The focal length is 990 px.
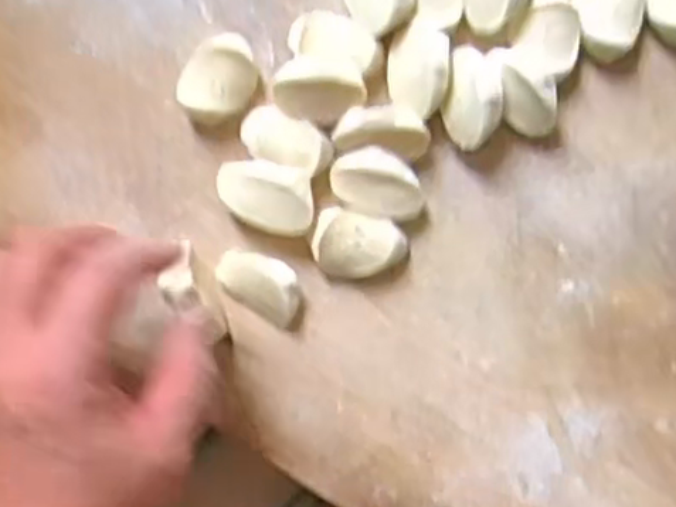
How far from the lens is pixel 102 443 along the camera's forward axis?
0.309 metres

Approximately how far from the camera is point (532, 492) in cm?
40.7

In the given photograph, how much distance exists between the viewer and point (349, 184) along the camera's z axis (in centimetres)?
39.1

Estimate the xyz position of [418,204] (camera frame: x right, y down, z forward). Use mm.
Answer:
(32, -19, 392)

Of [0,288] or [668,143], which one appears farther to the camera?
[668,143]

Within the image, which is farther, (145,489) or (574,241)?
(574,241)

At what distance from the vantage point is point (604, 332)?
15.90 inches

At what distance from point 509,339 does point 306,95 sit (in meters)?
0.128

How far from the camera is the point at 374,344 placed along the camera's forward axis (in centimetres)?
40.5

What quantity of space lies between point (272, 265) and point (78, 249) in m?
0.090

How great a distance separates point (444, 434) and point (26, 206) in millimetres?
195

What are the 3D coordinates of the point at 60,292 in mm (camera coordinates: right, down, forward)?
(-90, 13, 317)

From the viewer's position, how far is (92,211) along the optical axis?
0.397 metres

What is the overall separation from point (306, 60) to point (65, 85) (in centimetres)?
9.9

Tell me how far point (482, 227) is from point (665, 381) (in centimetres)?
9.7

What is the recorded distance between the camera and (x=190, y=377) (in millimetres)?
333

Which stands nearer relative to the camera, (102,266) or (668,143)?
(102,266)

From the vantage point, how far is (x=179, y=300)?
380 mm

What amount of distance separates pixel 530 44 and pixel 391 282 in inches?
4.24

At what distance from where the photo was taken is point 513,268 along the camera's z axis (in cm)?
40.3

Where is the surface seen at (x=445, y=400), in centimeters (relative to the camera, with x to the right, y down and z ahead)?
(4.4, 6.0, 40.5)
